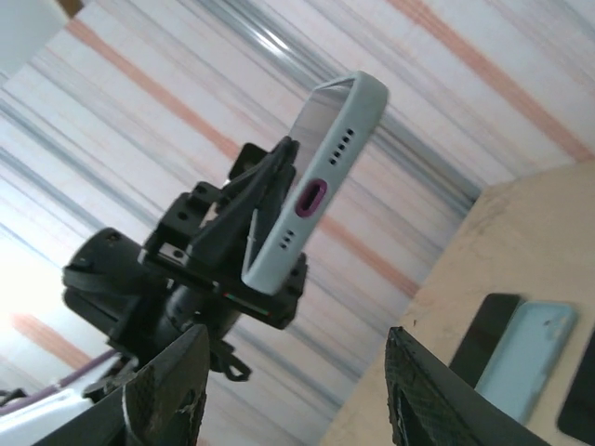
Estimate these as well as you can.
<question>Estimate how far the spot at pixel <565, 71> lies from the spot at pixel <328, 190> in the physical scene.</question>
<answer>Around 55.0 cm.</answer>
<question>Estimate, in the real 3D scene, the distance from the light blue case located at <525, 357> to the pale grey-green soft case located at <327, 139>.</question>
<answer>Around 45.2 cm.</answer>
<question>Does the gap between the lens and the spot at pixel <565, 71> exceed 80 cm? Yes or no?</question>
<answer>No.</answer>
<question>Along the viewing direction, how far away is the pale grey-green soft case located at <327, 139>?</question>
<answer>Around 9.9 cm.</answer>
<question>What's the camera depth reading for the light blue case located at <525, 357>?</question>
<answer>Around 42.2 cm.</answer>
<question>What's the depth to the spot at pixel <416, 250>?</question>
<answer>Around 83.9 cm.</answer>
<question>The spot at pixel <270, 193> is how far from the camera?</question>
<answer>Around 19.5 cm.</answer>
